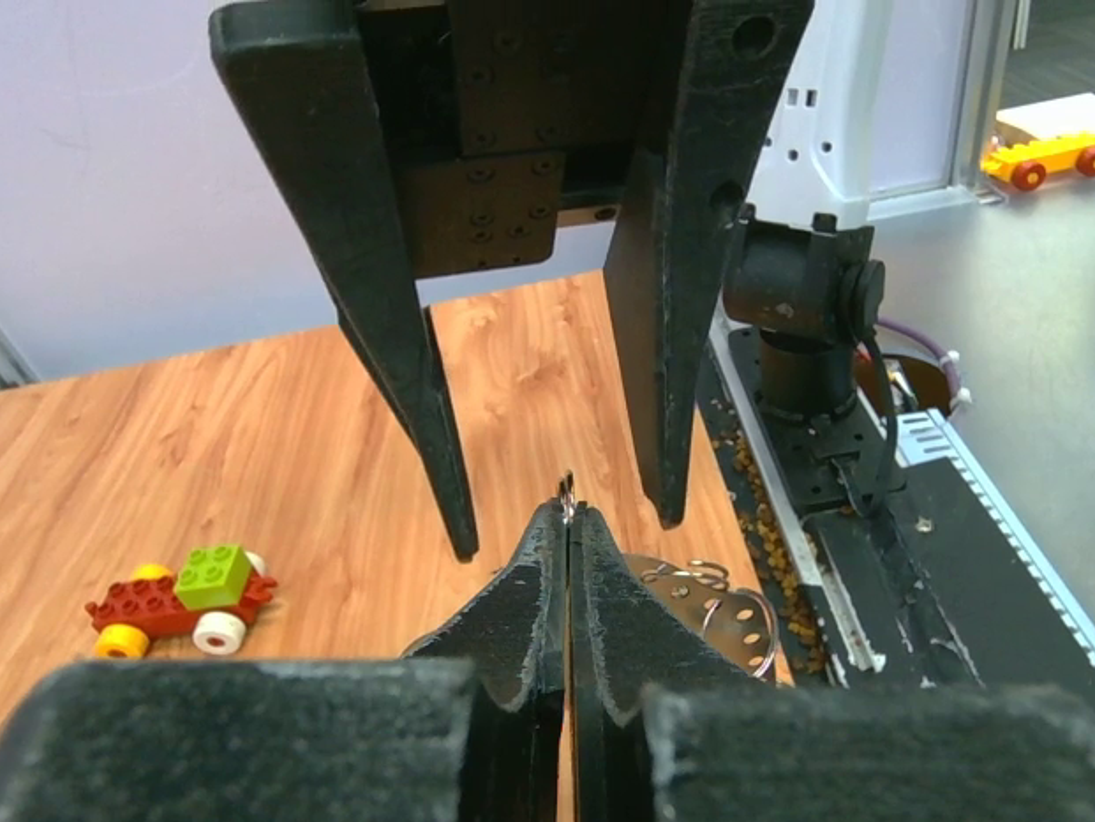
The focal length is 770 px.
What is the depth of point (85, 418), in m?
0.70
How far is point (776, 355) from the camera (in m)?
0.49
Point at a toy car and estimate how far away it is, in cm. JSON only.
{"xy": [180, 597], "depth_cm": 44.5}
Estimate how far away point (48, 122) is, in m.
0.67
